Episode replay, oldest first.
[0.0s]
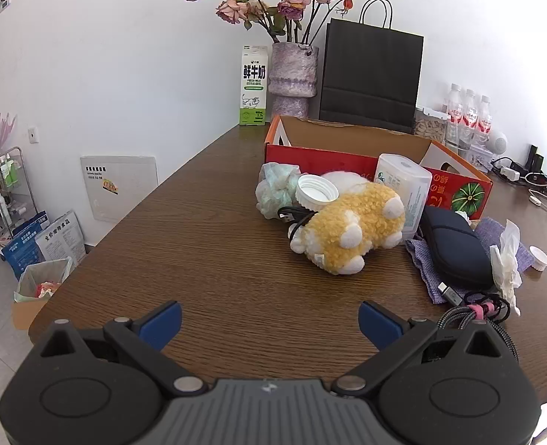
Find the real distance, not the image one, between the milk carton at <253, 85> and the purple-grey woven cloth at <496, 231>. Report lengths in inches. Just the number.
26
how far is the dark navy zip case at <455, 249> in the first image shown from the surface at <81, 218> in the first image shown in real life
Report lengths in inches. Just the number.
60
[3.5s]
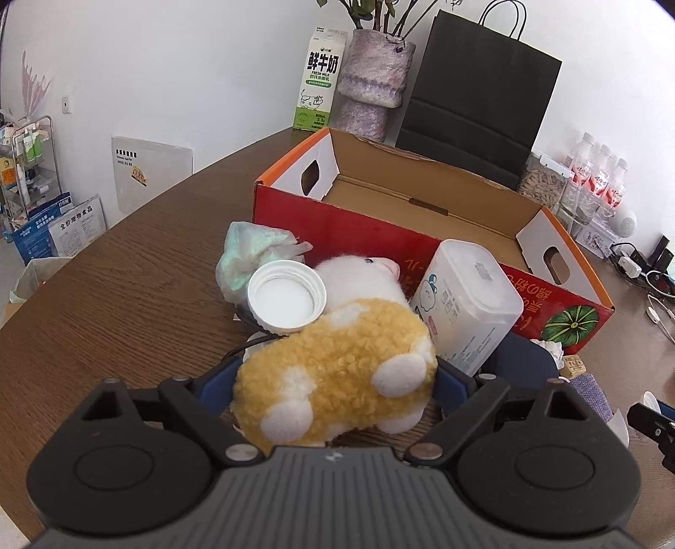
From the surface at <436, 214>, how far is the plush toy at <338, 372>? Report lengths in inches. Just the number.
14
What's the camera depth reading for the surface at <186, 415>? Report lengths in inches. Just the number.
3
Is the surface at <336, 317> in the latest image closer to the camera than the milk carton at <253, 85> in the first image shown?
yes
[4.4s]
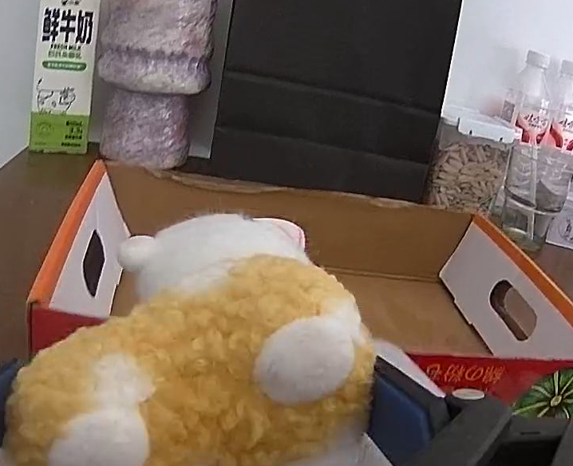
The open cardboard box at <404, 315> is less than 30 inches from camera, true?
yes
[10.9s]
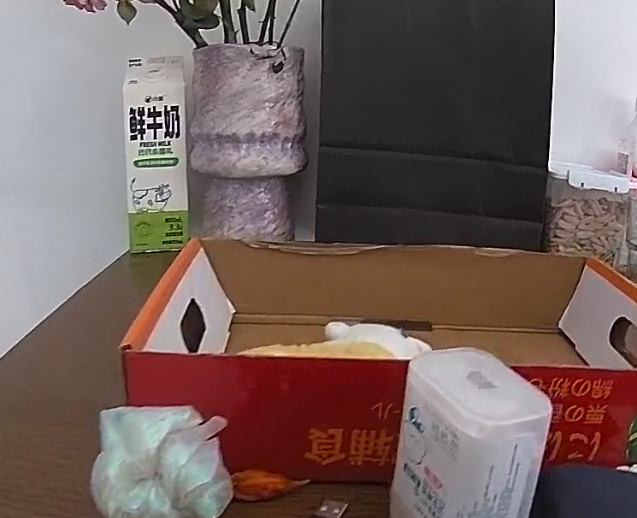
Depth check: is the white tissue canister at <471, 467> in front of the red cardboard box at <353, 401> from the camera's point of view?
yes
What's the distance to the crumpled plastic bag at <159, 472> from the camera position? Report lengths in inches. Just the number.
10
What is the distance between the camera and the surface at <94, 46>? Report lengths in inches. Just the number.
31
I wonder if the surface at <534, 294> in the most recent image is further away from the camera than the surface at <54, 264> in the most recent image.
no
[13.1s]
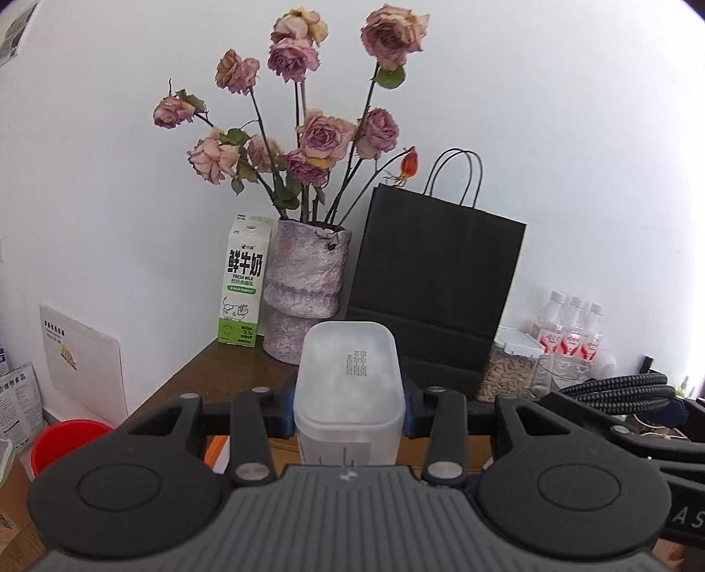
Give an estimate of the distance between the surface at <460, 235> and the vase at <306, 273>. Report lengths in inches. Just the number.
10
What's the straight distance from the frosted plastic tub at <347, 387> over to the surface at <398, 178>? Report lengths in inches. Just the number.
13
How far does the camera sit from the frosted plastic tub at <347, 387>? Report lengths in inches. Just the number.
5
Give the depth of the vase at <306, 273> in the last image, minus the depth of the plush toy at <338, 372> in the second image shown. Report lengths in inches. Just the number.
15
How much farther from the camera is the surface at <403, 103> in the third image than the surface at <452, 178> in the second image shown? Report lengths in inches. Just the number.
11
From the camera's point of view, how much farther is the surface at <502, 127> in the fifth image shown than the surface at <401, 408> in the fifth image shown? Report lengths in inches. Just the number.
17
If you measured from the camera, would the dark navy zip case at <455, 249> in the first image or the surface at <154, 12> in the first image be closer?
dark navy zip case at <455, 249> in the first image
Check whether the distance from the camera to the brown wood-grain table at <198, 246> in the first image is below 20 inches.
yes
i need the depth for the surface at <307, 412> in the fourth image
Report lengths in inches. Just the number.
12
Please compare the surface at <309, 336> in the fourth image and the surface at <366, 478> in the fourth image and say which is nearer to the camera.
surface at <366, 478> in the fourth image
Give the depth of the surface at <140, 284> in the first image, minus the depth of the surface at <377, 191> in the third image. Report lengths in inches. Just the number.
-19
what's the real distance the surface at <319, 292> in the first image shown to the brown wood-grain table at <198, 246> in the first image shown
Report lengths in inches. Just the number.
5
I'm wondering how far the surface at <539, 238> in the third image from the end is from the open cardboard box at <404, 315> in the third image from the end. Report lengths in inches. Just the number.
13
